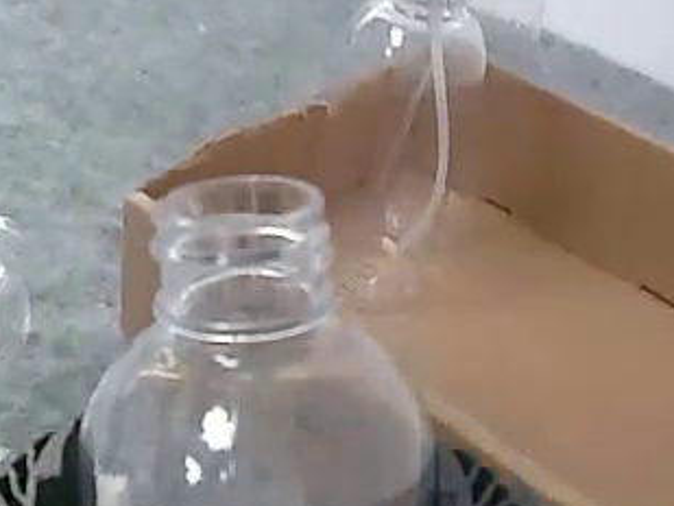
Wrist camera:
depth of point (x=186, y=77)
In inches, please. 16.2 in
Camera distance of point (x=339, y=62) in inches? 17.5 in
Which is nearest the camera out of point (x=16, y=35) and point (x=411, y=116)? Point (x=411, y=116)
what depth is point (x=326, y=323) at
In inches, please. 4.6 in
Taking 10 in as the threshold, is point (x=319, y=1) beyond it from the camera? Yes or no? Yes
